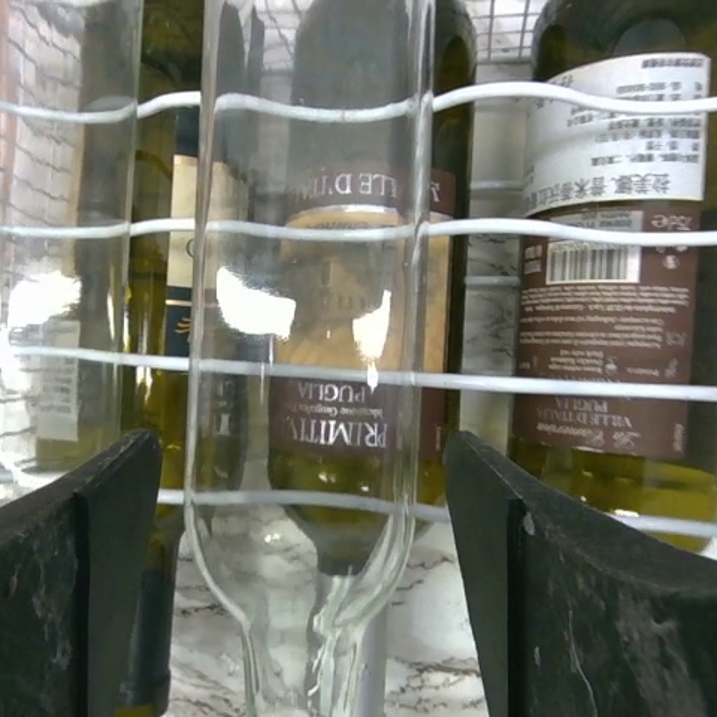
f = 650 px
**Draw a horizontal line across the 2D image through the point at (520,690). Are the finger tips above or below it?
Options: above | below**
above

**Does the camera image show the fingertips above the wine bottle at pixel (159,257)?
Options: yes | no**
no

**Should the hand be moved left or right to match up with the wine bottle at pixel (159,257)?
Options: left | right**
left

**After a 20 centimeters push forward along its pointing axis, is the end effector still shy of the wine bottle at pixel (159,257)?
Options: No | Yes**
No

